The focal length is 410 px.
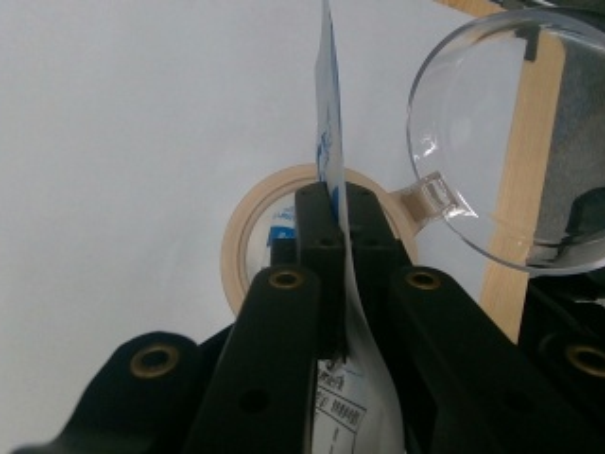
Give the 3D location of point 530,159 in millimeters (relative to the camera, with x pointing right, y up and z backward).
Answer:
(175, 51, -312)

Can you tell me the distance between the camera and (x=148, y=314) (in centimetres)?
23.7

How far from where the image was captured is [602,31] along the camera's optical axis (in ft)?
0.29

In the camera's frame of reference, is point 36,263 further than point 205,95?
No

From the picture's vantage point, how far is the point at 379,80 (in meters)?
0.29

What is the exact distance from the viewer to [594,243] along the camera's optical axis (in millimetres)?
120

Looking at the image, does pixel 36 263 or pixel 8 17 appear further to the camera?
pixel 8 17

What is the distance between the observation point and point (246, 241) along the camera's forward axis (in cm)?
16.0

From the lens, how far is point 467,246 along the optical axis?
277 mm

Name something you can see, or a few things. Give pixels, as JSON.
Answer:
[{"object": "clear measuring cup", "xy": [554, 142]}]

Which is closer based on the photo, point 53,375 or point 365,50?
point 53,375

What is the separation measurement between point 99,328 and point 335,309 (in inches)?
7.47

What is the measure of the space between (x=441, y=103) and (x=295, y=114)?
14.6cm

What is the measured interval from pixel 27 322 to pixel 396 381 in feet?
0.75

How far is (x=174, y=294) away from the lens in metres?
0.24

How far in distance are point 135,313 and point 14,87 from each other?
156 millimetres

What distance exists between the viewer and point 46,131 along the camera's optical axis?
246 millimetres

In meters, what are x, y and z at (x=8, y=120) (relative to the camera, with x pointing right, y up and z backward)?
(-0.176, 0.064, -0.244)
